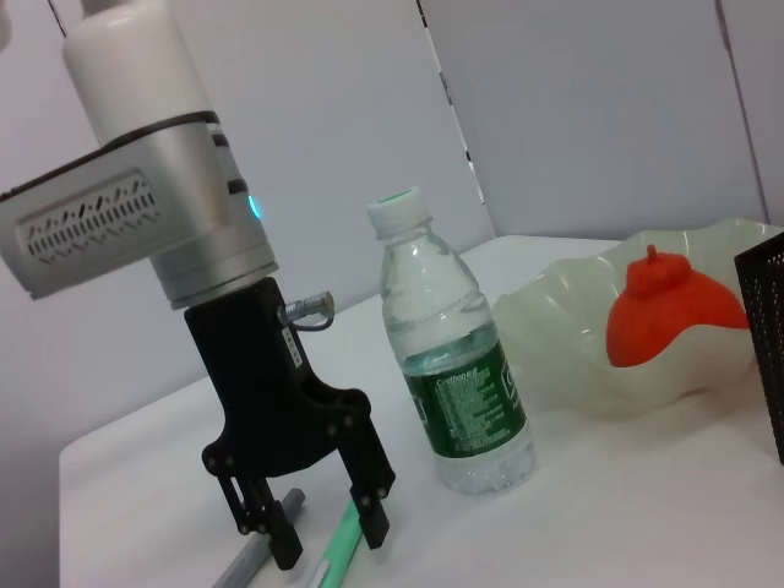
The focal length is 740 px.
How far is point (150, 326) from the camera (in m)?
0.834
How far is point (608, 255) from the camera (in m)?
0.585
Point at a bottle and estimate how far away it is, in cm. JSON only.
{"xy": [442, 333], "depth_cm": 39.5}
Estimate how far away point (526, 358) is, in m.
0.526
